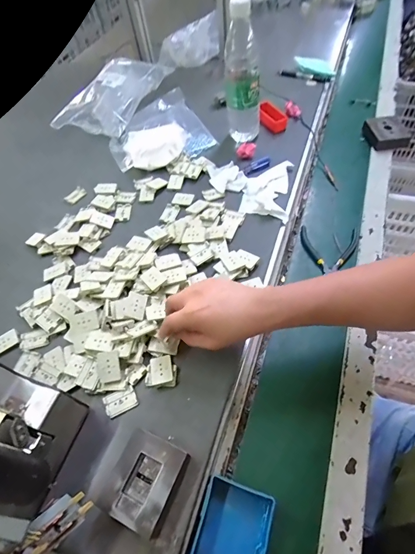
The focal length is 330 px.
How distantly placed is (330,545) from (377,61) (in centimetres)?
117.2

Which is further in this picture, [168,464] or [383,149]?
[383,149]

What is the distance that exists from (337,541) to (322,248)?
377 mm

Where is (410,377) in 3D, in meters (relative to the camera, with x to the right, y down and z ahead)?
(0.456, 0.226, 0.735)

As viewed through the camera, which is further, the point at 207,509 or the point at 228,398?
the point at 228,398

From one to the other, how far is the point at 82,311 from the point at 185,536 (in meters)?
0.29

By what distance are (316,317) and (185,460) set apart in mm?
207

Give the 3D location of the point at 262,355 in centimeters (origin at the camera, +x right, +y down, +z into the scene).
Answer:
(7.8, 11.2, 46.8)

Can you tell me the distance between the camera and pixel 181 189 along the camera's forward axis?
2.006 feet

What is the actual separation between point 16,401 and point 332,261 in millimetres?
460

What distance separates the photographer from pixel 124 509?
0.32 metres

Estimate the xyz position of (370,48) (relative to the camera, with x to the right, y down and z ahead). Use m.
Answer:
(0.483, -0.676, 0.968)

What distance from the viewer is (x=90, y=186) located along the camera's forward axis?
632mm

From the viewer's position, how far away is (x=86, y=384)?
0.41 m

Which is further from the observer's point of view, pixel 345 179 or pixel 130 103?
pixel 130 103

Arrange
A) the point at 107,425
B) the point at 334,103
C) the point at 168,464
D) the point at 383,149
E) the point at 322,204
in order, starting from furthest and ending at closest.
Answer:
the point at 334,103, the point at 383,149, the point at 322,204, the point at 107,425, the point at 168,464

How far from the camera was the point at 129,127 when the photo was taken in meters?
0.71

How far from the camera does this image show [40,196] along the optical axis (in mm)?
636

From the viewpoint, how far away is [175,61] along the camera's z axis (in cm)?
86.0

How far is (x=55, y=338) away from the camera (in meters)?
0.47

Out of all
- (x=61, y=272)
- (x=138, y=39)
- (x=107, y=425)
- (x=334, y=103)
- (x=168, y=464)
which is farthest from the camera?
(x=138, y=39)

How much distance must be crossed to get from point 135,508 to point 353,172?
632 mm

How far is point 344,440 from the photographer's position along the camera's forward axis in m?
0.38
